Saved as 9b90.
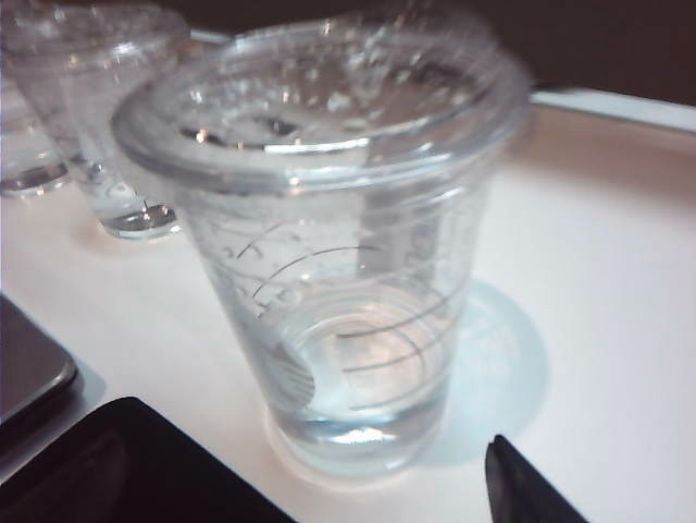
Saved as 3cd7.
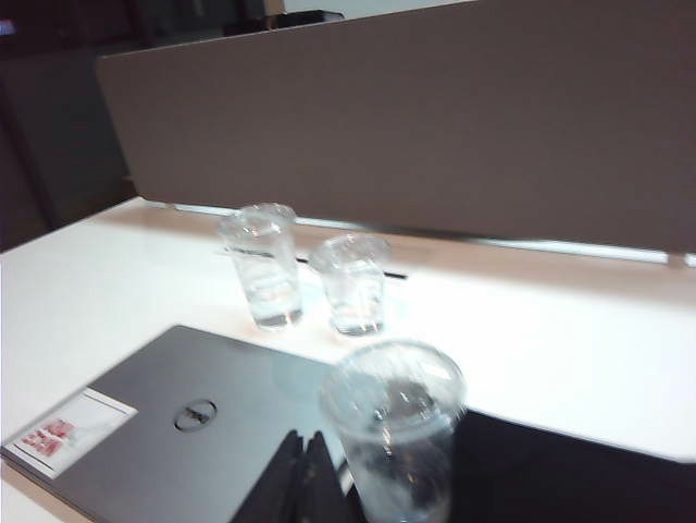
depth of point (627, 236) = 64.1 cm.
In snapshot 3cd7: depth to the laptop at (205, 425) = 46.6 cm.
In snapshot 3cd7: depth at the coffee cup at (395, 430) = 29.0 cm.
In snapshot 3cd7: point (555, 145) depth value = 63.2 cm.
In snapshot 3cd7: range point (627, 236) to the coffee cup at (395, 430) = 49.9 cm.
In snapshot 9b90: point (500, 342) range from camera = 21.1 cm.
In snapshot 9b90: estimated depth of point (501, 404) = 18.7 cm.
